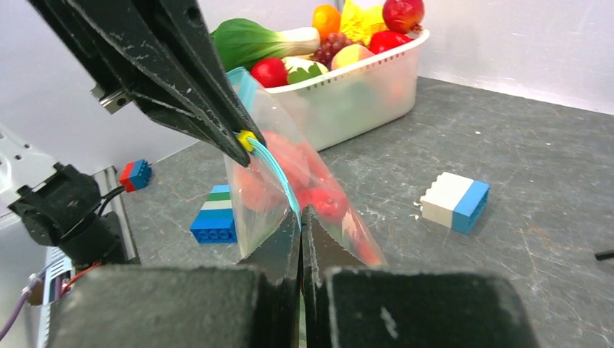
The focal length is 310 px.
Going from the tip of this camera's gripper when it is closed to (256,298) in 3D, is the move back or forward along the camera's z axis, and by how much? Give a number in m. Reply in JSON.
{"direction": "back", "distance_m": 0.115}

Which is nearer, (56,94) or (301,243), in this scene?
(301,243)

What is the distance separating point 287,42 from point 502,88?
439 millimetres

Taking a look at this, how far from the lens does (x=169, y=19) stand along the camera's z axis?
0.484ft

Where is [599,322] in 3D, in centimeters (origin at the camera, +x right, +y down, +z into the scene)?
(25.8, 12.9, 27.4)

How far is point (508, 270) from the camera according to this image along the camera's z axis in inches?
12.91

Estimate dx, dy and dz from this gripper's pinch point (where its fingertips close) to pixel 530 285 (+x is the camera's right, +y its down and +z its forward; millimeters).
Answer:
(227, 94, 161)

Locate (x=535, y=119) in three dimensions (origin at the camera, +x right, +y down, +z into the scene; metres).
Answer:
(0.387, -0.094, 0.522)

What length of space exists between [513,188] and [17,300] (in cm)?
71.4

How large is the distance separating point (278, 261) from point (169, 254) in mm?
432

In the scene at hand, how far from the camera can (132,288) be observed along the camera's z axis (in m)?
0.03

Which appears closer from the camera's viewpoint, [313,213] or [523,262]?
[313,213]

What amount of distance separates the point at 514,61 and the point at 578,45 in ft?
0.33

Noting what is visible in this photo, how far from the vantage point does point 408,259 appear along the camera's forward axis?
14.39 inches

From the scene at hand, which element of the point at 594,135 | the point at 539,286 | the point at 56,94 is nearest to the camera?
the point at 539,286

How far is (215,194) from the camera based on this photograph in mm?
497

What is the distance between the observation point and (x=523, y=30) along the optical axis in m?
0.56

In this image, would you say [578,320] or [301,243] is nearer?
[301,243]

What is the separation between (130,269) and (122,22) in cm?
14.1

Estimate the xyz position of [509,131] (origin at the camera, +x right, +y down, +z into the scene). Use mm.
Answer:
(336, -72, 512)

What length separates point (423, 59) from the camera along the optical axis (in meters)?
0.76

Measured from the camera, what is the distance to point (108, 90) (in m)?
0.19

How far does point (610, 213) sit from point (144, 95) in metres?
0.48

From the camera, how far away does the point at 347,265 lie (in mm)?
79

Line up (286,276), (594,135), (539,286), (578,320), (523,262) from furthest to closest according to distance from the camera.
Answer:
(594,135)
(523,262)
(539,286)
(578,320)
(286,276)

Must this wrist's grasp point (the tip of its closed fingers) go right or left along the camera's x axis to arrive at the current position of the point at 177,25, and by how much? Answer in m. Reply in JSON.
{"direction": "left", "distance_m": 0.060}

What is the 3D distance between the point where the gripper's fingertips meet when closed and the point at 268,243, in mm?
54
